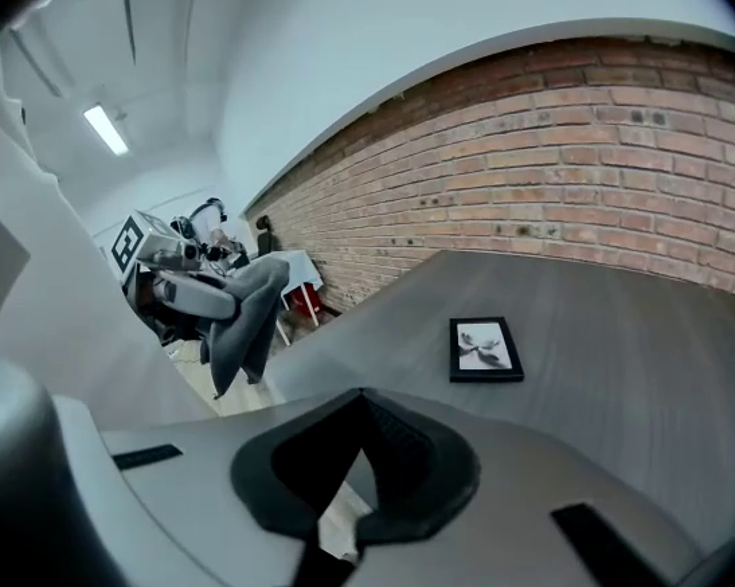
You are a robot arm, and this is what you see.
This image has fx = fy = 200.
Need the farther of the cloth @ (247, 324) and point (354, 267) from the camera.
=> point (354, 267)
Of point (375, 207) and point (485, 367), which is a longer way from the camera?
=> point (375, 207)
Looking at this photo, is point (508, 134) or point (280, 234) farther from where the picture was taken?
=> point (280, 234)
